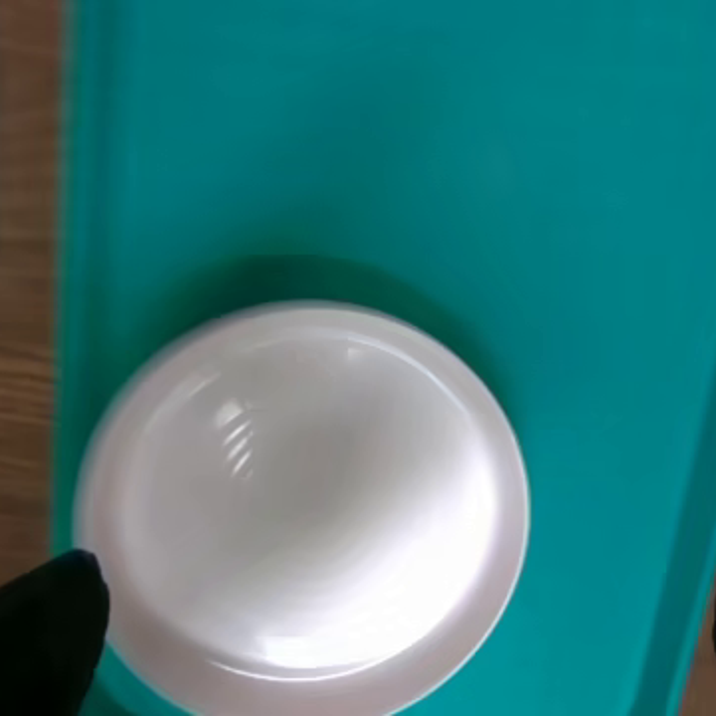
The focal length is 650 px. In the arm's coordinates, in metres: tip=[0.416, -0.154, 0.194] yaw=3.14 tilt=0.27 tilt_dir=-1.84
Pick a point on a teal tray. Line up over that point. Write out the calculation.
Teal tray: at (516, 170)
Spot straight below the gripper: (379, 354)
Error right in the picture ≈ 0.059 m
Error up in the picture ≈ 0.078 m
Picture right, in the arm's axes = (cos(yaw), sin(yaw)) = (cos(3.14), sin(3.14)) = (-1.000, 0.002)
Picture up, in the arm's axes = (-sin(yaw), cos(yaw)) = (-0.002, -1.000)
Move = error right × picture right + error up × picture up = 0.059 × (-1.000, 0.002) + 0.078 × (-0.002, -1.000) = (-0.059, -0.078) m
Goal = tip + move = (0.416, -0.154) + (-0.059, -0.078) = (0.357, -0.232) m
Length of the move = √((-0.059)² + (-0.078)²) = 0.098 m
Lined up to begin with (within 0.02 m)? 0.098 ≥ 0.02, so no
